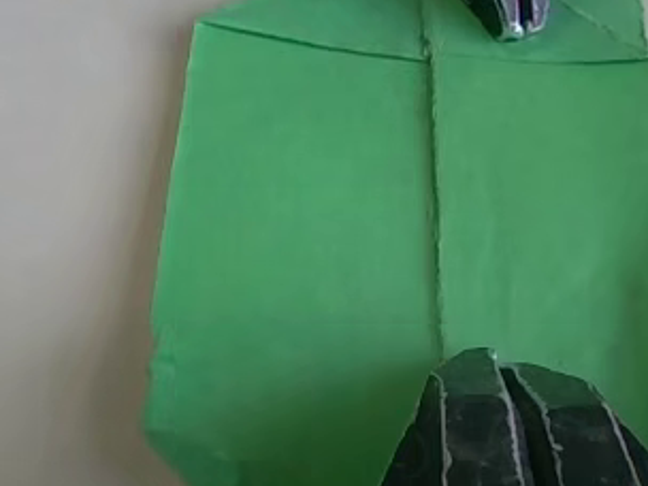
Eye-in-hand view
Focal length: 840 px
- How far away from the viewer does point (391, 354) sit, in cm? No need to be exact. Tell me briefly.
- The scene depth at point (391, 354) is 11 cm.
- Could you estimate how far point (352, 344) is from the camera, in cm? No need to be exact. Tell me briefly.
- The distance from the camera to point (352, 344) is 11 cm.
- Measure the straight-line distance from point (463, 116) to point (423, 250). Give it in cm. No need to be exact. Tell me briefly.
- distance from point (463, 116) to point (423, 250) is roughly 2 cm
- I want to know how far point (352, 344) is from point (322, 273). Give it in cm. No need to be exact. Tell me briefly.
- Between point (352, 344) and point (322, 273), the distance is 1 cm.
- camera to point (139, 173) distance pls
Give it in cm. No need to be exact. Tell me briefly.
- The camera sees point (139, 173) at a depth of 12 cm.
- i need the depth for point (322, 273)
Give it in cm. No need to be exact. Tell me briefly.
- From the lens, point (322, 273) is about 11 cm away.
